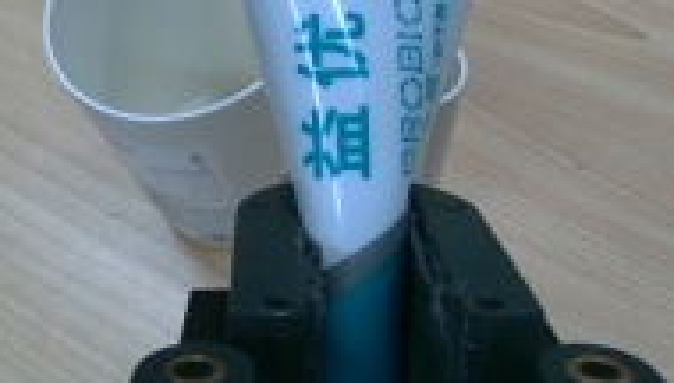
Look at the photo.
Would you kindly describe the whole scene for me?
Two black gripper jaws hold a shiny white tube with teal lettering, a grey band and a teal lower part. Behind it, an open pale cup stands on the left, and part of another shows on the right. Everything is set against a light wood-grain surface.
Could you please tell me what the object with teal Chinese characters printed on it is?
It is a squeezable tube, much like a toothpaste tube.
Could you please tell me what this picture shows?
A black gripper is holding a white and teal tube in front of pale cups on a wood-grain surface.
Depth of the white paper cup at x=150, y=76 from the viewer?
10in.
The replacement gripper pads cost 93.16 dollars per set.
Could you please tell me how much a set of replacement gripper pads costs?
A set costs 93.16 dollars.
